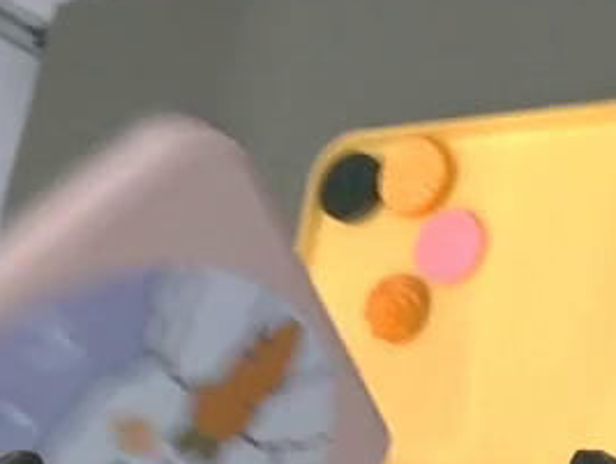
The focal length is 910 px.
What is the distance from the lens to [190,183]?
246 mm

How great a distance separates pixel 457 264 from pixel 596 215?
83 millimetres

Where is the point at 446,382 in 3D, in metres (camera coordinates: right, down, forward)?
(0.079, 0.085, 0.506)

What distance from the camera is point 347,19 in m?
0.66

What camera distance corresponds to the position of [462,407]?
49.4 centimetres

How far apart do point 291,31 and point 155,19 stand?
0.17m

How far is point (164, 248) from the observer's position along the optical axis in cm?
24.7

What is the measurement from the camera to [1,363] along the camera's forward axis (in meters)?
0.23

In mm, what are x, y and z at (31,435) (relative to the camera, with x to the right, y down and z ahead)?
(-74, 54, 238)

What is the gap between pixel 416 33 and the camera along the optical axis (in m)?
0.61

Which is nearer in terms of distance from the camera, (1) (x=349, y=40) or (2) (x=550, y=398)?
(2) (x=550, y=398)

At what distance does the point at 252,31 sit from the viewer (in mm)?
720

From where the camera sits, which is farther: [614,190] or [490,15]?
[490,15]

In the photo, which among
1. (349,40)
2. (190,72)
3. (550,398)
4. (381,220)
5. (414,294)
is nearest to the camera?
(550,398)

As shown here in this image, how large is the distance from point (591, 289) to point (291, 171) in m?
0.25

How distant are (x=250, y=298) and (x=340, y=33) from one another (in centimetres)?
42.2

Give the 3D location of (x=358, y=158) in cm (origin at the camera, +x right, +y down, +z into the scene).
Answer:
(3.3, -4.6, 58.8)

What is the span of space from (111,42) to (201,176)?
636 mm

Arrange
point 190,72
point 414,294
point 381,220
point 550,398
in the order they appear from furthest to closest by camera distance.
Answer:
point 190,72 > point 381,220 > point 414,294 > point 550,398

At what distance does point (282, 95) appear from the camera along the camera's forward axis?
26.51 inches

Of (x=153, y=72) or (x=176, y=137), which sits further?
(x=153, y=72)

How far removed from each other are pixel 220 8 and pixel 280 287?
0.53 m

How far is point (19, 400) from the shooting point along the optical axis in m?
0.23
